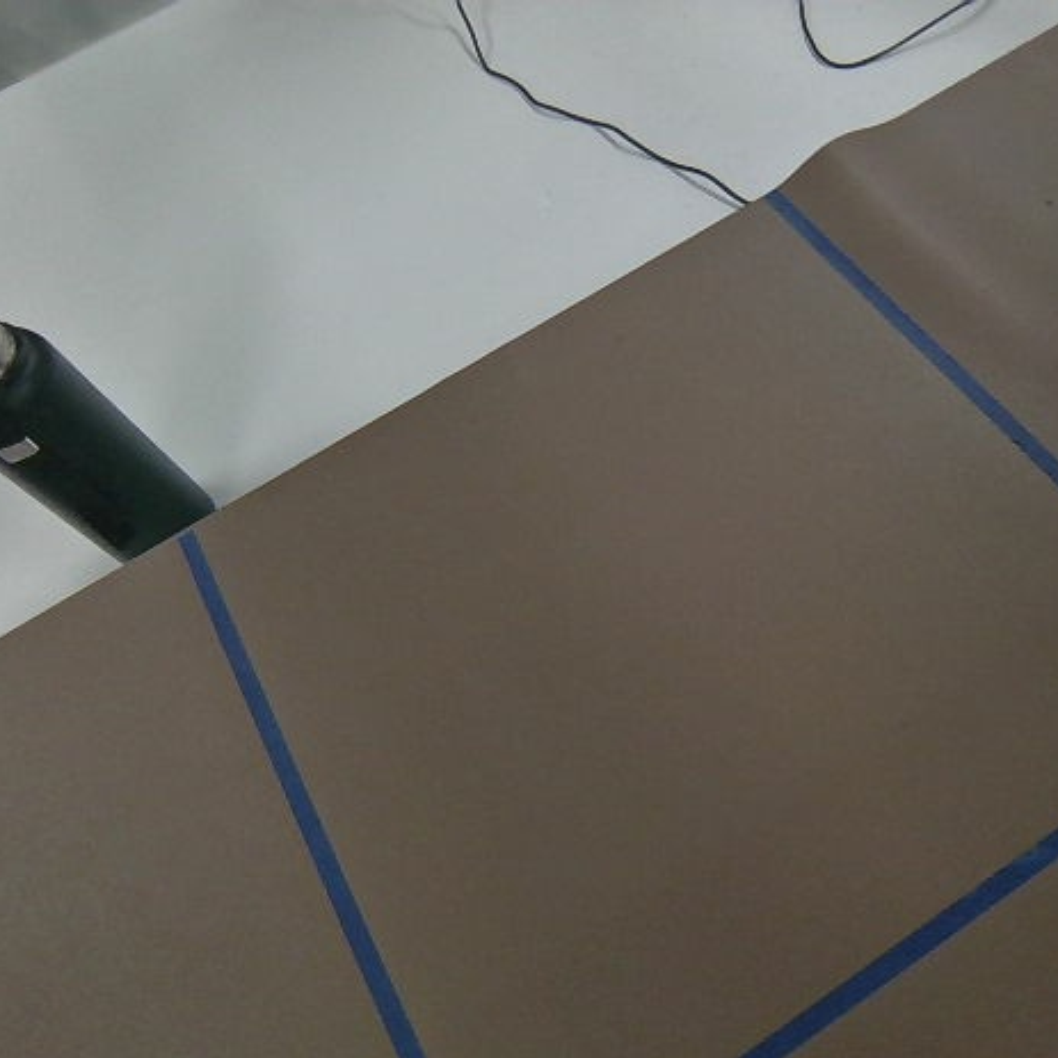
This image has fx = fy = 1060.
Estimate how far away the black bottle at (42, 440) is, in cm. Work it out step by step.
Real span ~ 6.5 cm
Opposite edges: (8, 476), (92, 389)
Apparent span = sqrt((92 - 8)**2 + (476 - 389)**2) = 121 px
Distance from the camera = focal length * real span / apparent span = 1060 * 6.5 / 121 = 56.9 cm
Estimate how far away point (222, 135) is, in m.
0.924
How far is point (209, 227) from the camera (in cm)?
87.1
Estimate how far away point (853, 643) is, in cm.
51.2
